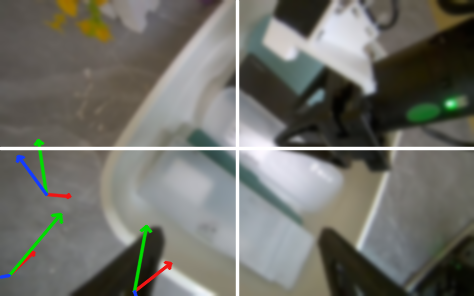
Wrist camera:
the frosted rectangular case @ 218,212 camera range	7.4 inches
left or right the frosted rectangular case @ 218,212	left
